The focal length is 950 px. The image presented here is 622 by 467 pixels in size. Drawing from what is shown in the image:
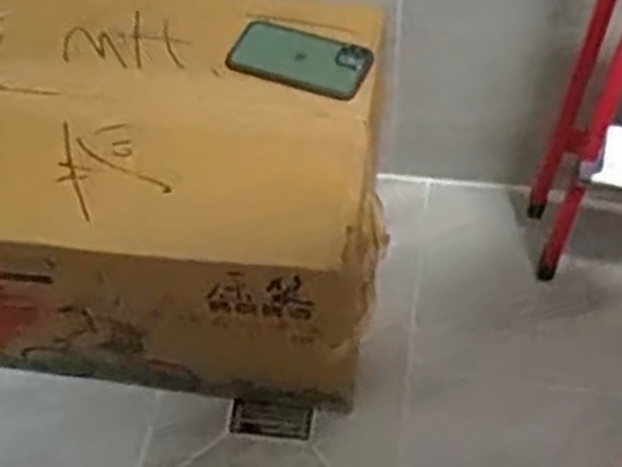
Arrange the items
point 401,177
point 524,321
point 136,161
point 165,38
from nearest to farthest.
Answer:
point 136,161
point 165,38
point 524,321
point 401,177

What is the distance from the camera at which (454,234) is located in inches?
48.90

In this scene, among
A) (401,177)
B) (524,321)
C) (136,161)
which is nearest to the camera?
(136,161)

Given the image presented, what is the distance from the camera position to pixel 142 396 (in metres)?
1.134

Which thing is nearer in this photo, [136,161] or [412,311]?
[136,161]

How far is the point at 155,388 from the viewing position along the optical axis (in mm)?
1140

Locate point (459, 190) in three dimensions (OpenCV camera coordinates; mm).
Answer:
(198, -57, 1275)

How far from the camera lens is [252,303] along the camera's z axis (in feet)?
3.041

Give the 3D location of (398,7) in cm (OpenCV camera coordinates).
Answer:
(10.0, -25.7, 108.5)

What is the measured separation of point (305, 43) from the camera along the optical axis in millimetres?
1032

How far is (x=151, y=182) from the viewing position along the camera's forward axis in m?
0.942

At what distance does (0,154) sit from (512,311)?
63.2cm

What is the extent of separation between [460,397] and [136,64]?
0.535 m

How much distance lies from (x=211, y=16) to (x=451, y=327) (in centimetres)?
46.8

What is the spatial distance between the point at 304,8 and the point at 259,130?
19.6cm

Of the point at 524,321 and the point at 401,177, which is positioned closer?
the point at 524,321

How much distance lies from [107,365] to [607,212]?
64.6 centimetres

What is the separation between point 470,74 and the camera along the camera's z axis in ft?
3.779

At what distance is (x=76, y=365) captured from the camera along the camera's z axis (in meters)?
1.126

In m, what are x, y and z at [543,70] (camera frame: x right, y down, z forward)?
(0.278, -0.195, 1.147)

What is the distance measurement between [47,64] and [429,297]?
0.532m

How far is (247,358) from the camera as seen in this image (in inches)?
40.83

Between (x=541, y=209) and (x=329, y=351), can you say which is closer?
(x=329, y=351)
